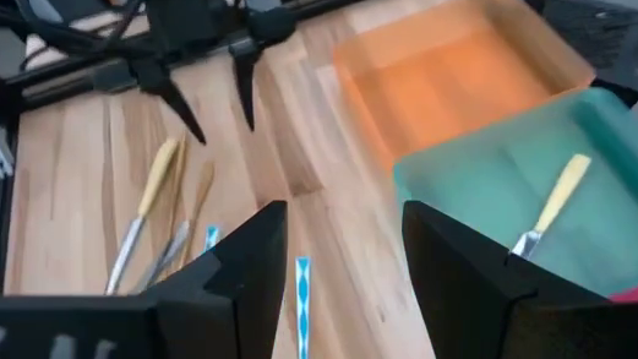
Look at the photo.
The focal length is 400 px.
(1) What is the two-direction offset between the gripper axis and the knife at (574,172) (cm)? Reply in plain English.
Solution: You'd move 28.7 cm right and 12.3 cm down.
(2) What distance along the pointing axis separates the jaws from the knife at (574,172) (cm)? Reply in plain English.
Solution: Approximately 30.9 cm.
